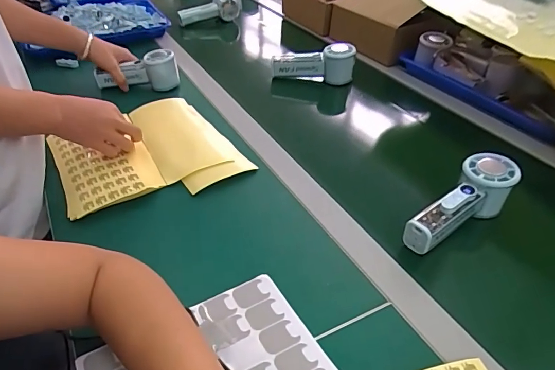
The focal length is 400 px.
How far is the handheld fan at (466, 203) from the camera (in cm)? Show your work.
Edges: (508, 158), (418, 255)
Real size ≈ 15.5 cm
Apparent size = √((508 - 418)² + (255 - 158)²) = 132 px
Depth = focal length · real size / apparent size = 400 · 15.5 / 132 = 47.0 cm
